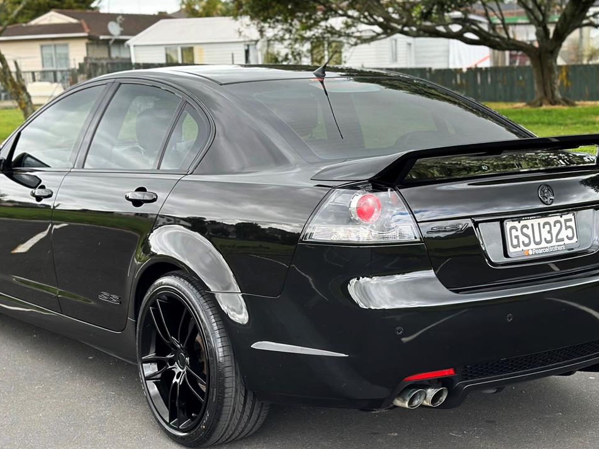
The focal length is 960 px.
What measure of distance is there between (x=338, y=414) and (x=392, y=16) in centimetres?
2569

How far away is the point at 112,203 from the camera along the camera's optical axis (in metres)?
4.42

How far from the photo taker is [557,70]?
125 ft

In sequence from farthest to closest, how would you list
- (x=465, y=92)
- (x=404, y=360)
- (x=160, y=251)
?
(x=465, y=92) > (x=160, y=251) > (x=404, y=360)

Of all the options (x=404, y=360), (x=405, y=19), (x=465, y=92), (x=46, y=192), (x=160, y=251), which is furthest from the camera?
(x=465, y=92)

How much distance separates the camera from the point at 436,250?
3.40m

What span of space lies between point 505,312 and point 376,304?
0.49m

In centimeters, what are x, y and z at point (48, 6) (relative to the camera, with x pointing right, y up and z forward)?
(-2074, 1803, 7965)

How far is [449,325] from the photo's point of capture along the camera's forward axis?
133 inches

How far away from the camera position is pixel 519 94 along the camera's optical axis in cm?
4051

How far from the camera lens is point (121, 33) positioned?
2461 inches

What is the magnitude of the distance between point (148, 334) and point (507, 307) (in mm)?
1630

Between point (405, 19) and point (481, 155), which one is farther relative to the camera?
point (405, 19)

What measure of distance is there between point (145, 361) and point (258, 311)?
88 cm

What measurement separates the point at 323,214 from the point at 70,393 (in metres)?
2.07

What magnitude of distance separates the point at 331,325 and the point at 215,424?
0.78 m

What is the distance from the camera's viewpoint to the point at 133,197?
4.29 metres

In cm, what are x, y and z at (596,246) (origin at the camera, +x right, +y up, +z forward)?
(116, -9, 376)

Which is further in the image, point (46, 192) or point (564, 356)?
point (46, 192)

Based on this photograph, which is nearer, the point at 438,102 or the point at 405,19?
the point at 438,102

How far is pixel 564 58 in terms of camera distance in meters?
75.0

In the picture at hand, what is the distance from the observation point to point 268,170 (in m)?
3.85

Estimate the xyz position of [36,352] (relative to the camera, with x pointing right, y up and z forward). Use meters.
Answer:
(-1.54, -0.75, 5.65)
